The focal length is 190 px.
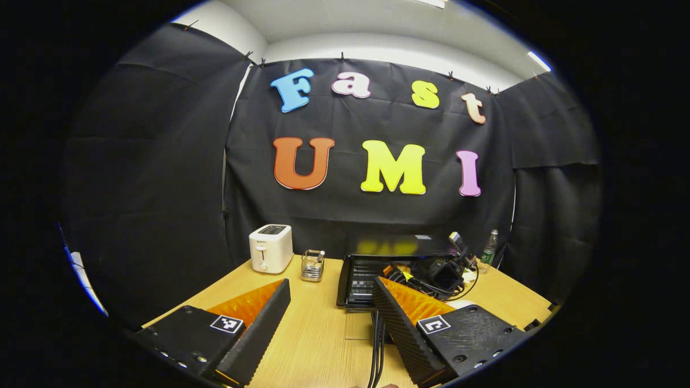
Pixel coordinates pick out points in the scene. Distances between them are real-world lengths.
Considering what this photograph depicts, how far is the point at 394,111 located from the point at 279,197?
793 mm

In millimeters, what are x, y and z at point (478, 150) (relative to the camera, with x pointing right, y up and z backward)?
(792, 299, -837)

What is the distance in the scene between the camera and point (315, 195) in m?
0.857

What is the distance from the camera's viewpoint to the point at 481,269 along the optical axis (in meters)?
0.536

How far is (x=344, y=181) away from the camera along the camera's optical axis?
868mm

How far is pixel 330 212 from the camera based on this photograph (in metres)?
0.856

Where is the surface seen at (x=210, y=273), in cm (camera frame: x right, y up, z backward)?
(-66.8, -44.2, -64.4)

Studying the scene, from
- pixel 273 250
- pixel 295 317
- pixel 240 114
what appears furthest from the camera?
pixel 240 114

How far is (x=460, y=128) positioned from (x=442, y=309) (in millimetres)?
1117

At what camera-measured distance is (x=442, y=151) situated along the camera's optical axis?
2.894 feet

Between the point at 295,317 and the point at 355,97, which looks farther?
the point at 355,97

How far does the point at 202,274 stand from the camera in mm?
596

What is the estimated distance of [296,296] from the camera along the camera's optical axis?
17.10 inches

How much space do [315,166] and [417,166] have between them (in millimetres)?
514

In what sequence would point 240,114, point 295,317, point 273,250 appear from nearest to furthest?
point 295,317 < point 273,250 < point 240,114

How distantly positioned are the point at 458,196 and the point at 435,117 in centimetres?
52.6

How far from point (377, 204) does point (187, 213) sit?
2.891 ft

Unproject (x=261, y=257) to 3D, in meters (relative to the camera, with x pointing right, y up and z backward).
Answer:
(-0.272, -0.233, -0.519)

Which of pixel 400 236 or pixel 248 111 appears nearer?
pixel 400 236

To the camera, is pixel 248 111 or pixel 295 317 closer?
pixel 295 317

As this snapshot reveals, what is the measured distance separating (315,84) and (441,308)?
1.129m

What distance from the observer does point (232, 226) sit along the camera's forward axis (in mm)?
807

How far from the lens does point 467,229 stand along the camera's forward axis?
0.855 m
